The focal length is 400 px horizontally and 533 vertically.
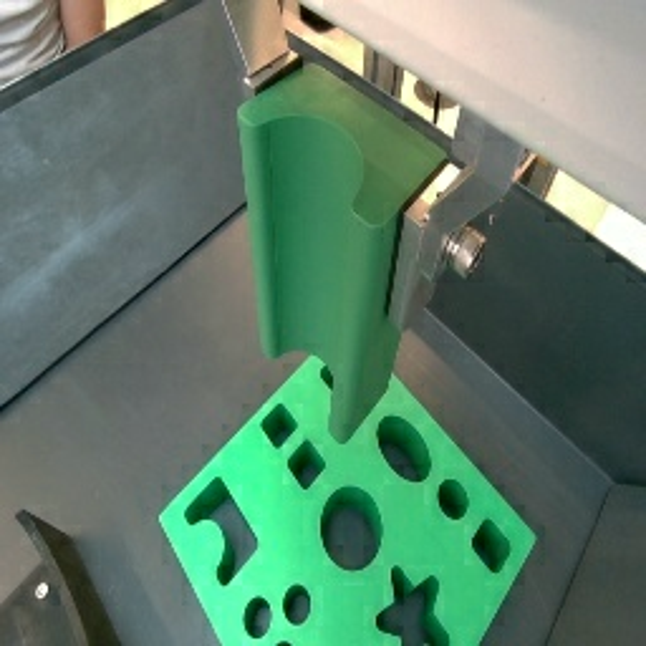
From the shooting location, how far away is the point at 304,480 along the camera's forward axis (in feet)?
1.285

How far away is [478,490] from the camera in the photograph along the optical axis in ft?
1.134

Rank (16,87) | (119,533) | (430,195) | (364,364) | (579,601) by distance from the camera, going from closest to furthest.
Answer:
(430,195)
(364,364)
(579,601)
(119,533)
(16,87)

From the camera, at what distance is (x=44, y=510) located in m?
0.391

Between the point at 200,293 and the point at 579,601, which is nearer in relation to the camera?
the point at 579,601

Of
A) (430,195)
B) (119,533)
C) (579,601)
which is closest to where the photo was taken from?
(430,195)

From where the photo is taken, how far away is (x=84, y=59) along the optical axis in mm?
463

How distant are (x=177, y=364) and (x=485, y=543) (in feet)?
1.158

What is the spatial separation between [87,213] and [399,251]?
47.5 cm

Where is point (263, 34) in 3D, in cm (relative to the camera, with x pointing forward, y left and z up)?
(13.3, 1.8, 7.3)

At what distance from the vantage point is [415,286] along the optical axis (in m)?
0.123

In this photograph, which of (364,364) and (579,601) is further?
(579,601)

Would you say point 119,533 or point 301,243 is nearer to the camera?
point 301,243

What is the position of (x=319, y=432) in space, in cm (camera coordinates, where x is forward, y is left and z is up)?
(37.2, -0.3, -7.8)

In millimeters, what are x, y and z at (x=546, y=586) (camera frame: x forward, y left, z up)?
(358, -212, -182)

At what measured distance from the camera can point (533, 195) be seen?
0.337 m

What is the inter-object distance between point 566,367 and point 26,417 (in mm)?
573

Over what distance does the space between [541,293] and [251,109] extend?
1.105 feet

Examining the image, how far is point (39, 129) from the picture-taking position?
44.9 centimetres

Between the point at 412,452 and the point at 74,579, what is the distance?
0.317 metres

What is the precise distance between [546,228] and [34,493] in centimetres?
52.9

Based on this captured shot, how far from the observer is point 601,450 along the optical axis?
1.282ft

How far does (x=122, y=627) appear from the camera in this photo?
0.347 meters
